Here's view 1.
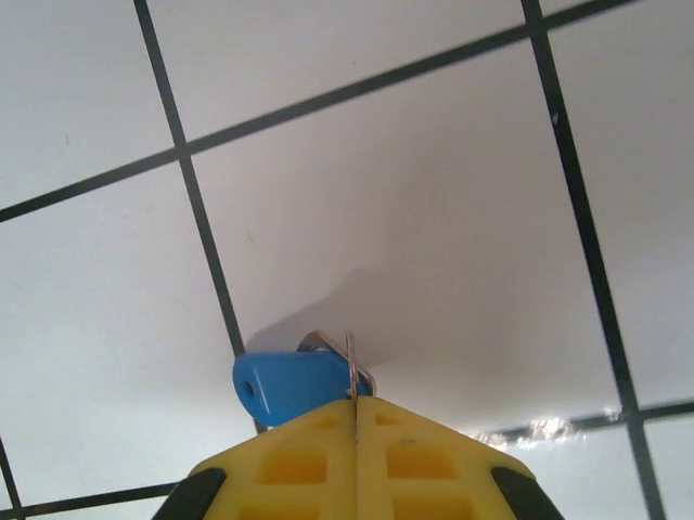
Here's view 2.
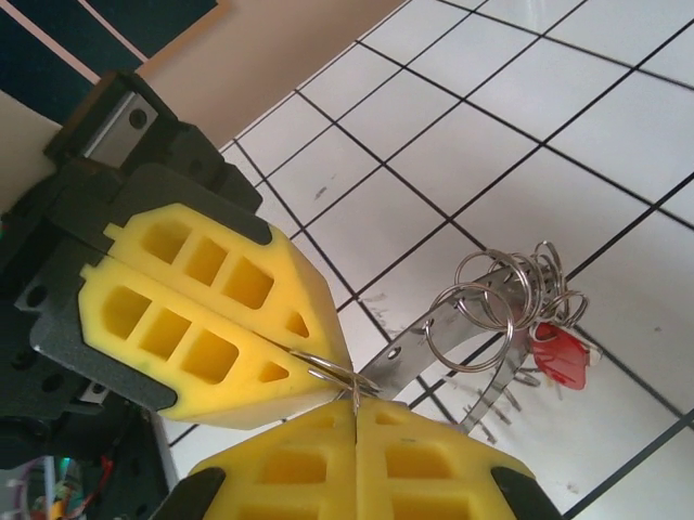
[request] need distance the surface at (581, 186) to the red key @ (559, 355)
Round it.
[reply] around 0.14 meters
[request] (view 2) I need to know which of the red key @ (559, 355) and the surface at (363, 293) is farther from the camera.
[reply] the surface at (363, 293)
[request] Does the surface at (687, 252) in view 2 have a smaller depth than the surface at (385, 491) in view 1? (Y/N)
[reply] N
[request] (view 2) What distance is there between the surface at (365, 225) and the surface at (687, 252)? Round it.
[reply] around 0.23 meters
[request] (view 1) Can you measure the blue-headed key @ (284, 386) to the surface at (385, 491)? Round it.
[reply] around 0.06 meters
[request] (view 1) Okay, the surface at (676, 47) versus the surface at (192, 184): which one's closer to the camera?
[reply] the surface at (676, 47)
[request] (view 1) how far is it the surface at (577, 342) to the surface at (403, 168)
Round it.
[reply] around 0.06 meters
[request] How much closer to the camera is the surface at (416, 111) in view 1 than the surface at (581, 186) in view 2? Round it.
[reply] 0.21 meters
